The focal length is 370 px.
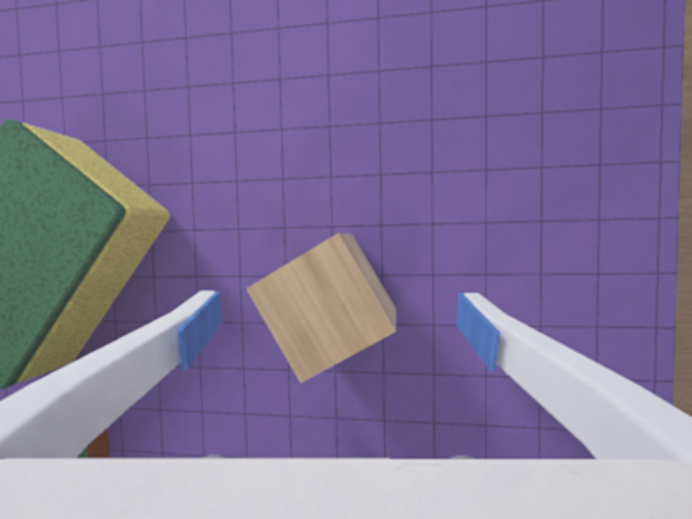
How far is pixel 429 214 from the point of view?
182mm

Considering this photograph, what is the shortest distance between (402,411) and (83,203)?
0.593 feet

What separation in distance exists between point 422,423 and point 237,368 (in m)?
0.102

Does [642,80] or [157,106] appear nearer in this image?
[642,80]

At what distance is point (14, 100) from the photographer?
0.690 feet

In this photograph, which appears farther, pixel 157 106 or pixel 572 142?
pixel 157 106

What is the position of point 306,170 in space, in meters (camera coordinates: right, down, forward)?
(-0.021, -0.046, 0.189)

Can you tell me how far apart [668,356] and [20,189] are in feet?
1.010

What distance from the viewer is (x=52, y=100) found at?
20.7cm

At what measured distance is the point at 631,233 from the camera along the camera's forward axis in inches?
6.69

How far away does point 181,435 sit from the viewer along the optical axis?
20.8 cm

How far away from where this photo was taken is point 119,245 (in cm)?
17.8

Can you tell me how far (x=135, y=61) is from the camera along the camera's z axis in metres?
0.199

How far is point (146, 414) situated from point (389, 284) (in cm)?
15.8

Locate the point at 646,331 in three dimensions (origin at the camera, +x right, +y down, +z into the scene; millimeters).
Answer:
(140, 34, 172)

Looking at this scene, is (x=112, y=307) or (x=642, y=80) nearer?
(x=642, y=80)

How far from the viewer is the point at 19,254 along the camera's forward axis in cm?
17.0
